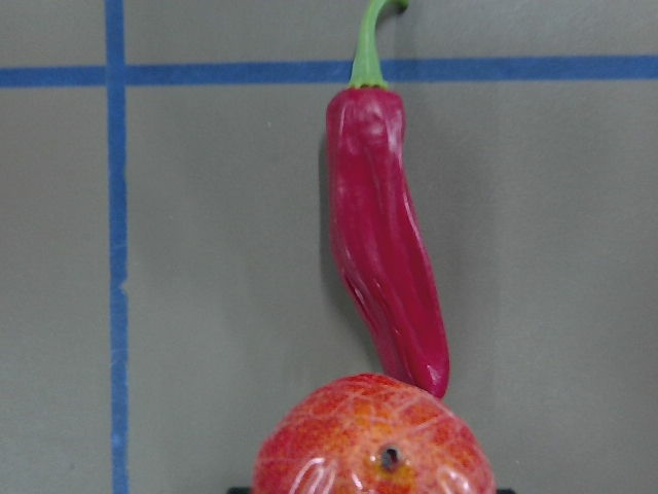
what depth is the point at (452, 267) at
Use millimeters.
Looks like 219 millimeters.
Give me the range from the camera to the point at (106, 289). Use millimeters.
The camera is 246 millimeters from the point at (106, 289).
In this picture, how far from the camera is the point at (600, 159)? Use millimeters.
The camera is 206 millimeters from the point at (600, 159).
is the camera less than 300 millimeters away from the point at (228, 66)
yes
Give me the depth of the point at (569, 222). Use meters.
It's about 0.211 meters away.
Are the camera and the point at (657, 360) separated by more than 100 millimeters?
yes
